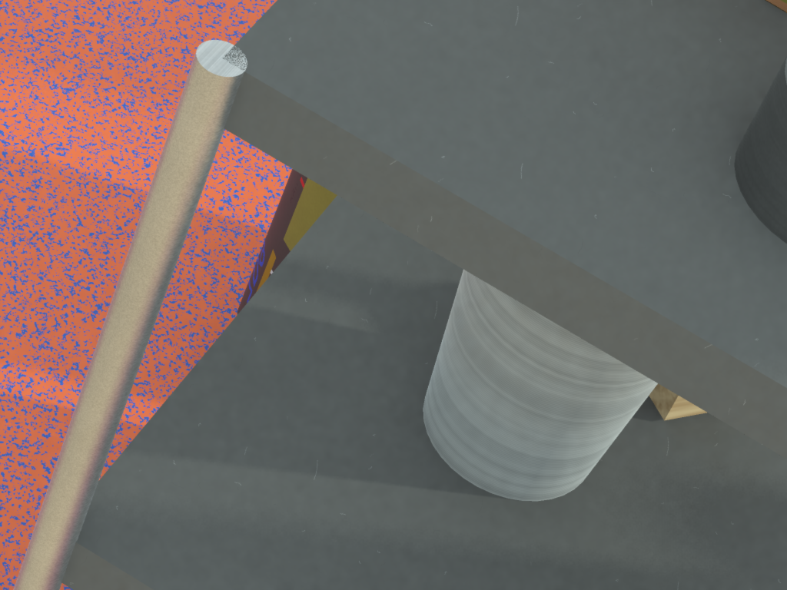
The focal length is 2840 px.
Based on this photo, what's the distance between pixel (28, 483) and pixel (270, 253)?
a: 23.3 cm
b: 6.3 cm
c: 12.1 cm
c
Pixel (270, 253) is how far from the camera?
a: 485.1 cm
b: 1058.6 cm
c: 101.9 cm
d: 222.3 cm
c
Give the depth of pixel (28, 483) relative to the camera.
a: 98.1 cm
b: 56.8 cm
a
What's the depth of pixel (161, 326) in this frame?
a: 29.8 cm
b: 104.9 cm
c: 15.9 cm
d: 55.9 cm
b
